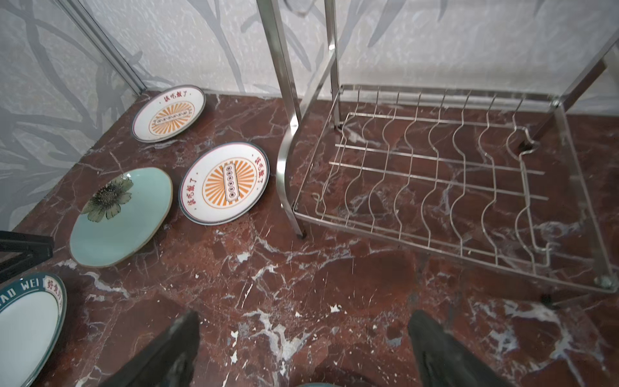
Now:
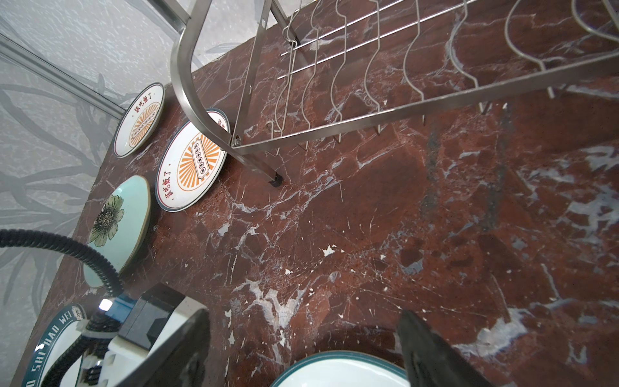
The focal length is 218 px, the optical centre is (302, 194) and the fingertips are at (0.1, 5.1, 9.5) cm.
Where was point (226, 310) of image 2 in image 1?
[232, 331]
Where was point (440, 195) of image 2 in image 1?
[421, 296]
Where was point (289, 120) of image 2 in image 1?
[320, 187]
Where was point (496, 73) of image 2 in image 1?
[468, 227]
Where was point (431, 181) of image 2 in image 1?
[417, 284]
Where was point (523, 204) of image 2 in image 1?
[467, 322]
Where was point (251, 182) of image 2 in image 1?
[277, 225]
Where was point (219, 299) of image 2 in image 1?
[227, 319]
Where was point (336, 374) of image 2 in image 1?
out of view
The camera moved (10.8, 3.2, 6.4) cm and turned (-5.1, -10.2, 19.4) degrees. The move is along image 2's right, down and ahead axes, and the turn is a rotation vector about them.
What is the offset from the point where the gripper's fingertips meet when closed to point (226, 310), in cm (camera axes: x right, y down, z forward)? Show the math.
In image 1: (232, 331)
Lens distortion: small
Corrected for the turn = (232, 331) rotated by (5.1, 10.2, -19.4) degrees = (317, 311)
Shift in x = 317 - 226 = 91 px
Pixels from centre = 317 - 302 = 15 px
Depth = (focal length × move right - pixels from centre × move ahead) / shift = (218 × 10.8 - 15 × 6.4) / 91 = (2354.4 - 96) / 91 = 2258.4 / 91 = 24.8 cm
Right of the camera ≈ -8.7 cm
Down from the camera ≈ 12.3 cm
From the fingertips = (right, down, depth) - fingertips = (-8.7, 12.3, 24.8) - (0.1, 5.1, 9.5) = (-8.8, 7.2, 15.3) cm
Between the fingers? no
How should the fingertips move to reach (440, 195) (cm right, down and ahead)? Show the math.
In image 1: (421, 296)
Lens distortion: small
Corrected for the turn = (421, 296) rotated by (5.1, 10.2, -19.4) degrees = (500, 229)
Shift in x = 500 - 440 = 60 px
Pixels from centre = 500 - 302 = 198 px
Depth = (focal length × move right - pixels from centre × move ahead) / shift = (218 × 10.8 - 198 × 6.4) / 60 = (2354.4 - 1267.2) / 60 = 1087.2 / 60 = 18.1 cm
Right of the camera = (x - centre x) × depth / focal length = (440 - 302) × 18.1 / 218 = 11.5 cm
Down from the camera = (y - centre y) × depth / focal length = (195 - 194) × 18.1 / 218 = 0.1 cm
From the fingertips = (right, down, depth) - fingertips = (11.5, 0.1, 18.1) - (0.1, 5.1, 9.5) = (11.4, -5.0, 8.6) cm
Between the fingers? no
